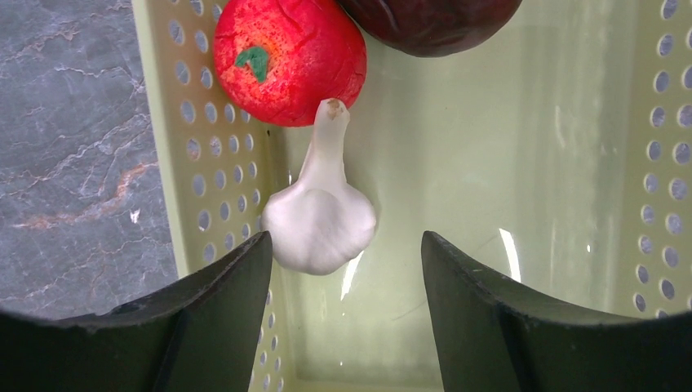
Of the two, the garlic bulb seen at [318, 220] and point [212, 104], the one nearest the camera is point [212, 104].
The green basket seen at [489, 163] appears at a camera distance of 18.8 cm.
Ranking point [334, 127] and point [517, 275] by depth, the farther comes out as point [517, 275].
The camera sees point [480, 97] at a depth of 18.3 cm.
